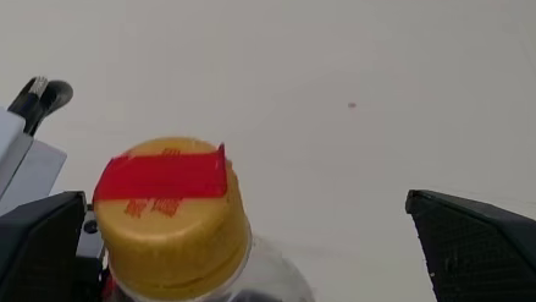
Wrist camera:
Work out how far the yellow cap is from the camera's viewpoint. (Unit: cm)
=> about 8 centimetres
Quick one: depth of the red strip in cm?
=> about 9 centimetres
